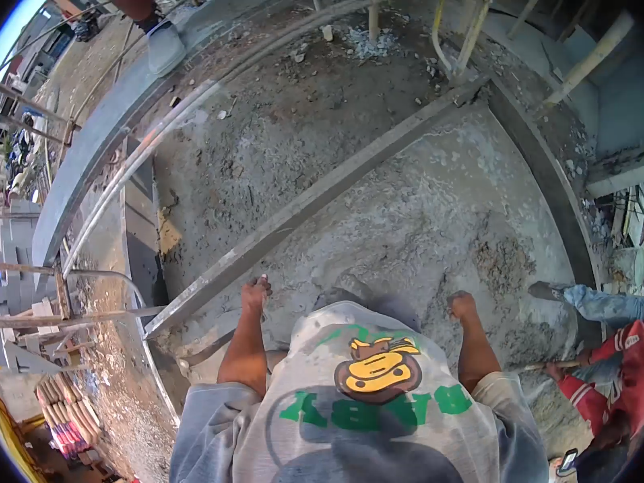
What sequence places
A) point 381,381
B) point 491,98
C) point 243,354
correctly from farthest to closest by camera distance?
1. point 491,98
2. point 243,354
3. point 381,381

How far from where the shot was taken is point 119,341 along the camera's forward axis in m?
1.354

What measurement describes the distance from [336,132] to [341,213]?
47.3 centimetres

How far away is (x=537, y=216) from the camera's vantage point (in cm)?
92.5

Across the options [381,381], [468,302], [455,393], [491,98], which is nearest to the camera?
[455,393]

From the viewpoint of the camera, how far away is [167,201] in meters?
1.366

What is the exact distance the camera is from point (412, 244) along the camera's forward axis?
110.4 cm

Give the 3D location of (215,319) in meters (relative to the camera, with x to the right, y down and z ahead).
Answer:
(-0.572, 0.424, 1.209)

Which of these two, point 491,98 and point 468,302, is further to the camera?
point 491,98

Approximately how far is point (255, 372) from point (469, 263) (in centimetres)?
101.8

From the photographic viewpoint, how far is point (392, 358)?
281mm

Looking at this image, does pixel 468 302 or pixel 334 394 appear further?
pixel 468 302

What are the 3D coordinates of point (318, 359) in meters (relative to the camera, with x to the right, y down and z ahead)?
(-0.004, 0.150, 0.293)

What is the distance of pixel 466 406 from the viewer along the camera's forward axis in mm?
177

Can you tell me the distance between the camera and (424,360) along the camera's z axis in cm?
27.3

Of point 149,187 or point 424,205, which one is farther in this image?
point 149,187

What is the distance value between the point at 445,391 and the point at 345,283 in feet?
3.231

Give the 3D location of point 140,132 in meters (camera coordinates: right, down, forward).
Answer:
(-1.396, -0.836, 1.398)

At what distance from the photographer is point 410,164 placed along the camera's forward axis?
106.5 centimetres

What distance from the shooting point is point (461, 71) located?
30.01 inches

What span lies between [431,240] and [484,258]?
0.281m

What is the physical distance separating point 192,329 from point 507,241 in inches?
67.39

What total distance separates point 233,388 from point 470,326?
0.480 meters
